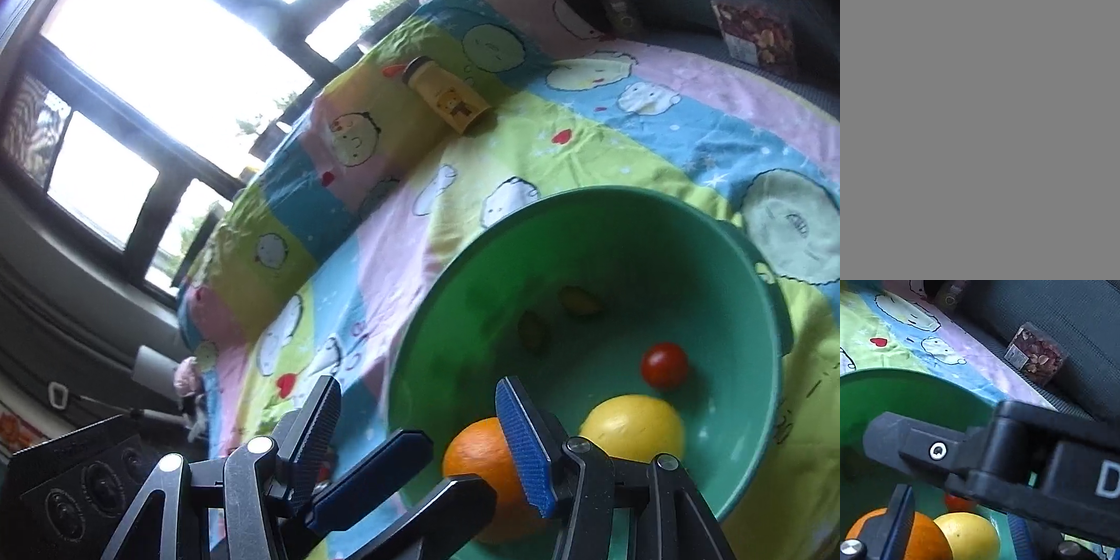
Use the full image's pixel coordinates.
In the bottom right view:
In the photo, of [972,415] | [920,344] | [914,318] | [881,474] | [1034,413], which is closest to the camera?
[1034,413]

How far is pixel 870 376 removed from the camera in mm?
219

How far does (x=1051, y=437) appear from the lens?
4.7 centimetres

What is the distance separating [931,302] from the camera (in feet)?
2.26

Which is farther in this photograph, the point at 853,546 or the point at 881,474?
the point at 881,474

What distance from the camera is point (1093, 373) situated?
64.0 cm

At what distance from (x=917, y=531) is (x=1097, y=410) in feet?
2.05

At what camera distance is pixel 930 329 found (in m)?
0.54

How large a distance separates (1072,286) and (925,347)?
1.493ft

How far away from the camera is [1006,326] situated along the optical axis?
689 millimetres

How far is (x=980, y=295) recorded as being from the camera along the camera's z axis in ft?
2.27

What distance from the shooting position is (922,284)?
0.67 metres

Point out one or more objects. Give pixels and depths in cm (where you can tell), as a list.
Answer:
- clear snack box (1035, 354)
- lemon (972, 543): 18.5 cm

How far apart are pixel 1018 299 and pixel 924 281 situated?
0.812ft

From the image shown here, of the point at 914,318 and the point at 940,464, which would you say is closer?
the point at 940,464

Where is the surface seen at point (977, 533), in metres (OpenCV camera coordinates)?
(-0.001, 0.080, 0.190)

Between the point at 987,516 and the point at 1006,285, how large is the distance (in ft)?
1.99

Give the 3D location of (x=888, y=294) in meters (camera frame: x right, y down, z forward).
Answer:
(-0.196, -0.273, 0.562)
